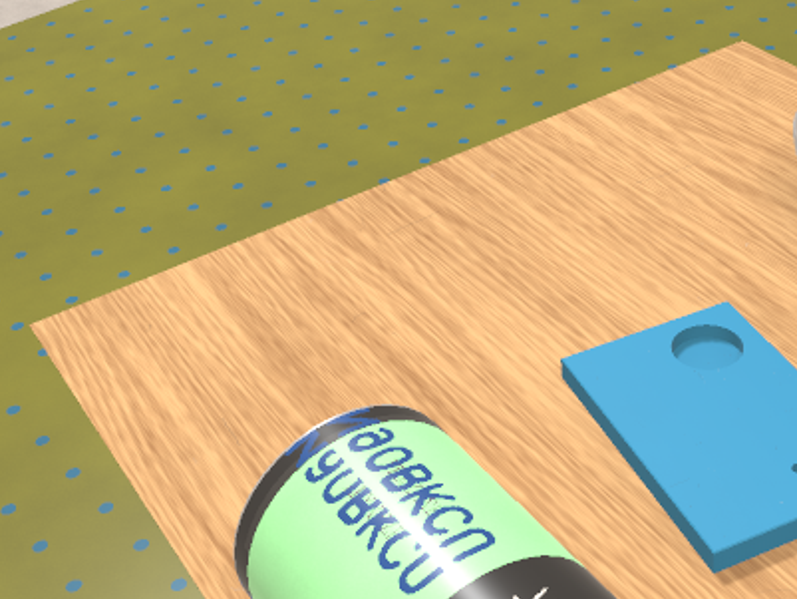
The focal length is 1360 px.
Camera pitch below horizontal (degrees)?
36
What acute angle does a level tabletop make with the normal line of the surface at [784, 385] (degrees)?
90
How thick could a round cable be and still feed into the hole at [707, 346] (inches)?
1.0
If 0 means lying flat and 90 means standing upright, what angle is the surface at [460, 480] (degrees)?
29
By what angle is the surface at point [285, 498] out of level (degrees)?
37
